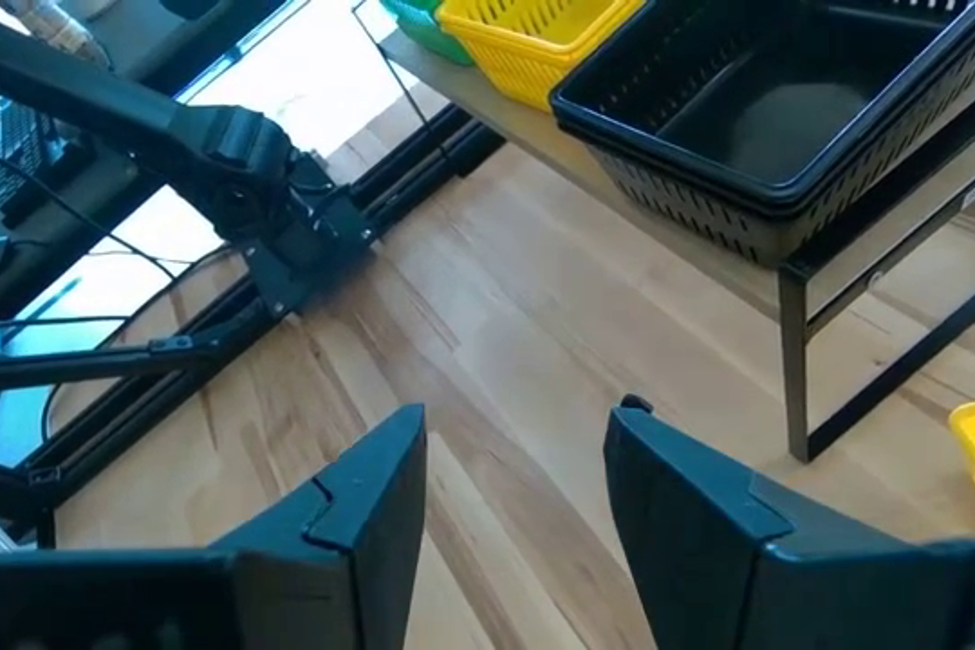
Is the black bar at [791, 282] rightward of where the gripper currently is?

yes

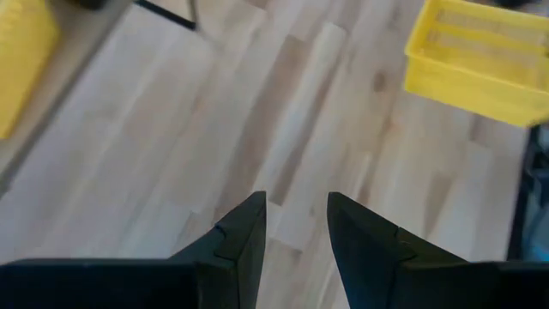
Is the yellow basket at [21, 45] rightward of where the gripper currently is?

no

